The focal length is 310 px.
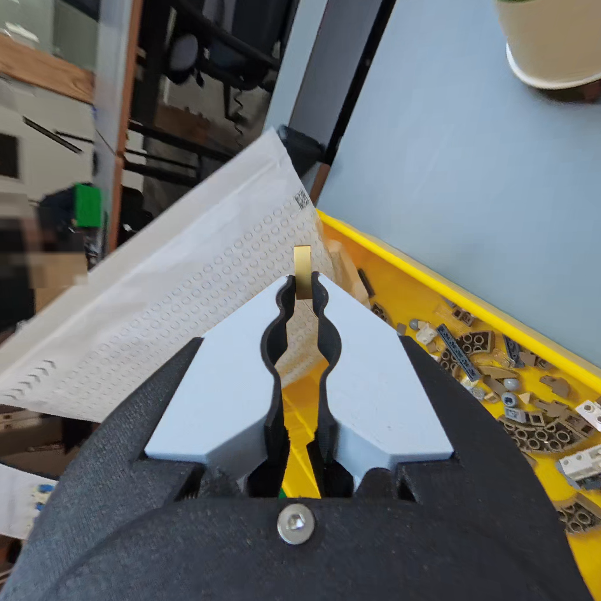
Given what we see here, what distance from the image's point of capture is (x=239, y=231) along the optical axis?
0.22 m

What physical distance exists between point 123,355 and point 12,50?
249.7cm

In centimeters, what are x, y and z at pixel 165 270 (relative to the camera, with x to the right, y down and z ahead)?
(-8.9, -1.9, 20.7)

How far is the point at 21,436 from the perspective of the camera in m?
4.71

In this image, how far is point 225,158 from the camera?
6.116 feet

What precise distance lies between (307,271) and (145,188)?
4473 mm

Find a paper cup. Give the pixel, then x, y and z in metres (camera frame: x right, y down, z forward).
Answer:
(579, 5), at (0.128, -0.136, 0.145)

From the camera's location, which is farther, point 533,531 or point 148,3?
point 148,3

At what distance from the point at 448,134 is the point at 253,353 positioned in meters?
0.27

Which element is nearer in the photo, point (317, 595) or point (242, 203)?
point (317, 595)

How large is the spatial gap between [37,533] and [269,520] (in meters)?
0.04

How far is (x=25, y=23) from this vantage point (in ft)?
8.97

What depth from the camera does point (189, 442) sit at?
0.217 ft

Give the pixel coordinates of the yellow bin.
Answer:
(404,283)

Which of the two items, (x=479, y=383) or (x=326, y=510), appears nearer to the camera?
(x=326, y=510)

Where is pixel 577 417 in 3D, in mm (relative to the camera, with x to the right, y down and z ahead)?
(168, 71, 187)

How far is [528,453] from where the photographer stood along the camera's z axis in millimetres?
211

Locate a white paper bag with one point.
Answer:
(159, 320)

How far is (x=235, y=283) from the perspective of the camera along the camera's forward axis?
22.8cm

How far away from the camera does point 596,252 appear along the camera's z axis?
0.626 ft
